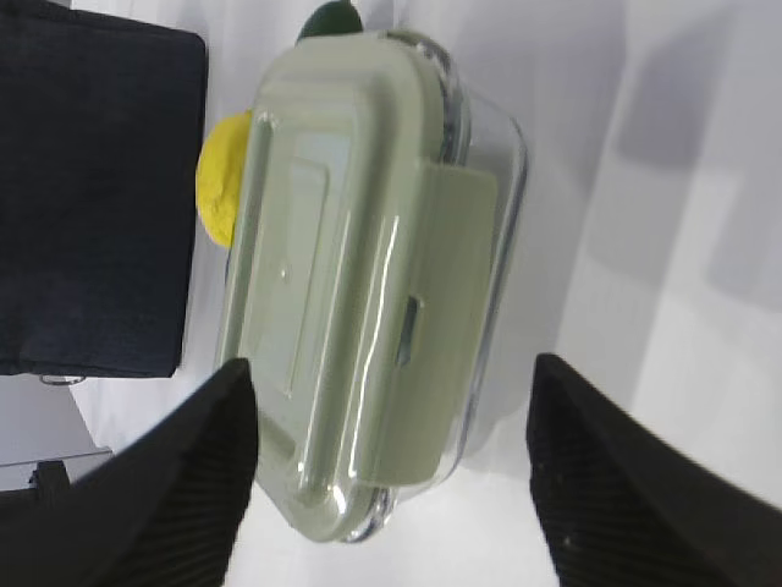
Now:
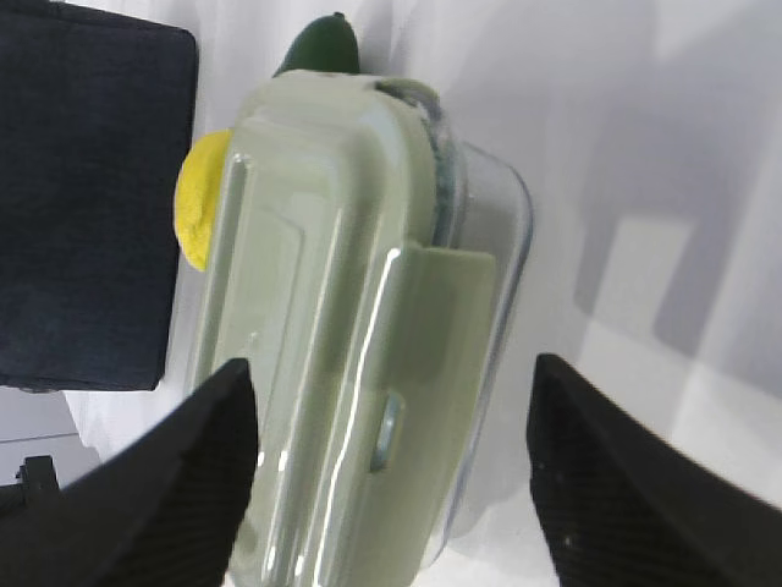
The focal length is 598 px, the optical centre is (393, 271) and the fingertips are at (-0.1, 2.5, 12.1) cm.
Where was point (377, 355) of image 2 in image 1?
[398, 265]
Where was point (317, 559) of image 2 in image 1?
[351, 450]
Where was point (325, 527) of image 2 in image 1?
[358, 420]
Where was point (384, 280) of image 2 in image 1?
[402, 196]
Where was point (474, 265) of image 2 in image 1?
[479, 182]
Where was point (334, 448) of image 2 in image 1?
[363, 354]
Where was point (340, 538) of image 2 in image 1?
[372, 428]
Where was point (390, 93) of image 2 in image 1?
[401, 40]
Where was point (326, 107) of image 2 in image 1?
[345, 59]
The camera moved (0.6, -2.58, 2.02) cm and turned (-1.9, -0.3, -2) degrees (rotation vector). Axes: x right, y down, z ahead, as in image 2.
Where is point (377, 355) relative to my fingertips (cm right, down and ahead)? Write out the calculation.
Same point in image 1: (398, 265)
Lens distortion: small
Without the rotation = (398, 265) rotated by (1.9, 0.3, 2) degrees = (402, 245)
Shift in y = 245 - 355 = -110 px
Pixels from centre = 245 - 271 = -26 px
Depth = (focal length * move down - pixels from centre * move ahead) / shift = (598 * (-2.58) - (-26) * 2.02) / (-110) = (-1542.84 - (-52.52)) / (-110) = -1490.32 / (-110) = 13.5 cm
Right of the camera = (x - centre x) * depth / focal length = (377 - 393) * 13.5 / 598 = -0.4 cm
Down from the camera = (y - centre y) * depth / focal length = (355 - 271) * 13.5 / 598 = 1.9 cm
From the fingertips = (right, down, depth) - fingertips = (-0.4, 1.9, 13.5) - (-0.1, 2.5, 12.1) = (-0.3, -0.6, 1.4) cm
If I closed now, would that point be between the fingertips? no
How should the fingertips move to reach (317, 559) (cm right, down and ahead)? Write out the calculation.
Same point in image 1: (351, 450)
Lens distortion: small
Without the rotation = (351, 450) rotated by (1.9, 0.3, 2) degrees = (349, 427)
Shift in y = 427 - 559 = -132 px
Pixels from centre = 427 - 271 = 156 px
Depth = (focal length * move down - pixels from centre * move ahead) / shift = (598 * (-2.58) - 156 * 2.02) / (-132) = (-1542.84 - 315.12) / (-132) = -1857.96 / (-132) = 14.1 cm
Right of the camera = (x - centre x) * depth / focal length = (317 - 393) * 14.1 / 598 = -1.8 cm
Down from the camera = (y - centre y) * depth / focal length = (559 - 271) * 14.1 / 598 = 6.8 cm
From the fingertips = (right, down, depth) - fingertips = (-1.8, 6.8, 14.1) - (-0.1, 2.5, 12.1) = (-1.7, 4.3, 2.0) cm
If I closed now, would that point be between the fingertips? no
